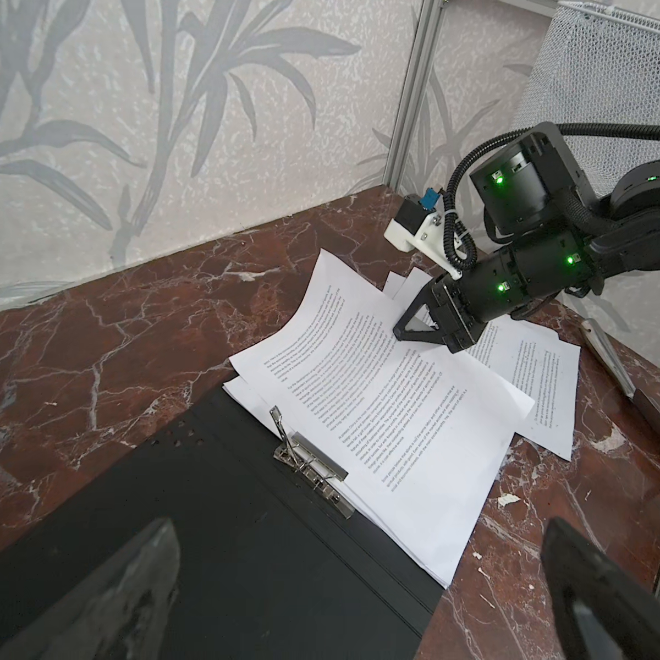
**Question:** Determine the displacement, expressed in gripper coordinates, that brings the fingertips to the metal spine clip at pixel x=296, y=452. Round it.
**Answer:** It's 6 cm to the left, 20 cm down and 24 cm forward.

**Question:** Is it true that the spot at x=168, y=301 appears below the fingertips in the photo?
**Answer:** No.

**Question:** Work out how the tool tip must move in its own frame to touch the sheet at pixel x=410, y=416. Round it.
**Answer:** The fingertips will meet the sheet at pixel x=410, y=416 after a gripper-frame move of 7 cm to the right, 21 cm down and 30 cm forward.

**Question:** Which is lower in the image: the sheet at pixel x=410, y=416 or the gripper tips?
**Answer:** In the image, the gripper tips appear lower than the sheet at pixel x=410, y=416.

